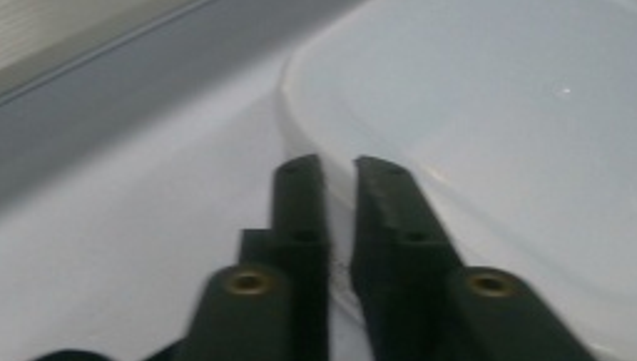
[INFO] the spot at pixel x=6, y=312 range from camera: 152 millimeters
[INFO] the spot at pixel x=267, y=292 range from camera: 74 millimeters
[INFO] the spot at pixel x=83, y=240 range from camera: 170 millimeters
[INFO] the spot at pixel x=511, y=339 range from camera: 64 millimeters
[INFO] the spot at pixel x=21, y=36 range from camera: 207 millimeters
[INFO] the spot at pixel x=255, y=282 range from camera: 76 millimeters
